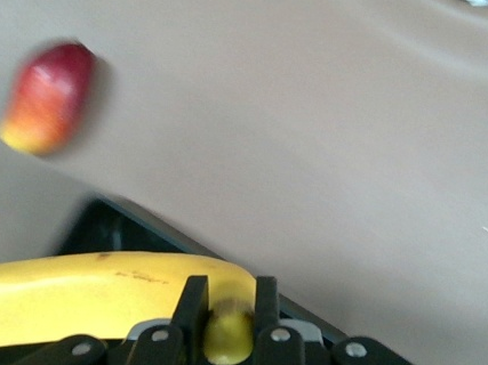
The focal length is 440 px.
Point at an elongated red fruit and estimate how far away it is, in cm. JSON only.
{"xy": [40, 122], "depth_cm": 41.5}
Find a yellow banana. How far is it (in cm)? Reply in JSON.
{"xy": [50, 299], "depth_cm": 16.5}
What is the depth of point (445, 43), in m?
0.501
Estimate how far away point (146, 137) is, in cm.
47.2
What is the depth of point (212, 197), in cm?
47.7
